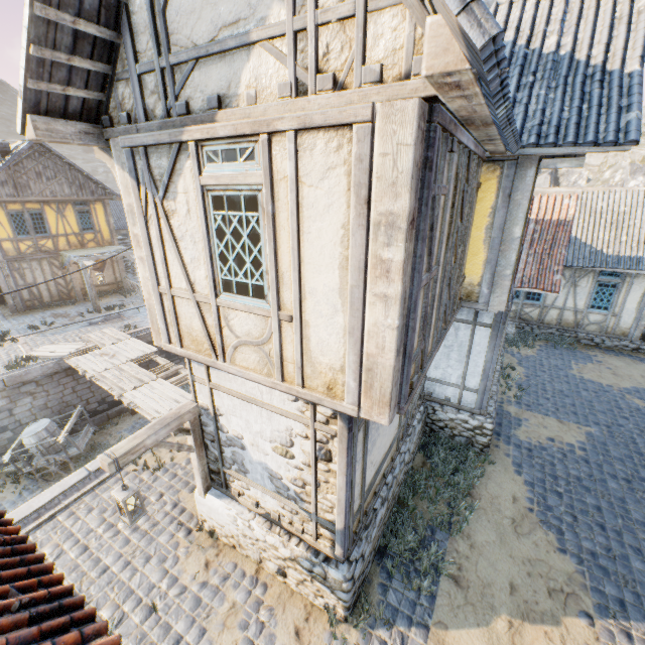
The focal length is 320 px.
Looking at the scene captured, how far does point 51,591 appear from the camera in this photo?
111 inches

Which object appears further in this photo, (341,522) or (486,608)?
(486,608)

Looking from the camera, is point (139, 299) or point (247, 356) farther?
point (139, 299)

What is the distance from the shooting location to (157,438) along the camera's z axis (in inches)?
194

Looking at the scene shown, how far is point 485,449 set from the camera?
8383mm

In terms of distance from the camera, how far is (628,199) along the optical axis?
1367 cm

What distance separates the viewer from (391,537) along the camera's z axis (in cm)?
621

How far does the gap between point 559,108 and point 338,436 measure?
639 cm

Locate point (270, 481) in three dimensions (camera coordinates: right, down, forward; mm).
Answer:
(-858, 2624, 5332)

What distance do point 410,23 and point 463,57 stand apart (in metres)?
1.12

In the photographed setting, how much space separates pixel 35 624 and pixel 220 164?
170 inches

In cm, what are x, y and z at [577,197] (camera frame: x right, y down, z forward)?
(879, -432, 1110)

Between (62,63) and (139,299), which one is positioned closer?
(62,63)

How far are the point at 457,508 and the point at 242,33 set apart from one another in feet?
28.2

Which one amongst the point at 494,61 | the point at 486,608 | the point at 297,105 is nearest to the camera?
the point at 494,61

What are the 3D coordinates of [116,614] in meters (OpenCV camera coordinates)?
(-3.35, 4.75, 5.25)

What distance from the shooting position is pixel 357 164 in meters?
2.71

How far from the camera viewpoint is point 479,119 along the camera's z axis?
2.77 meters

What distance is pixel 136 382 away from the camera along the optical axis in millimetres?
11156

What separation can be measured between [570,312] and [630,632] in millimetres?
12636

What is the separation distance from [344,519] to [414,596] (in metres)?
2.35

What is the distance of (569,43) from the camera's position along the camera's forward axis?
571 centimetres

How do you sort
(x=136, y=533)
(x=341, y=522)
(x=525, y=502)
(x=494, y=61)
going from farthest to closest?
(x=525, y=502)
(x=136, y=533)
(x=341, y=522)
(x=494, y=61)
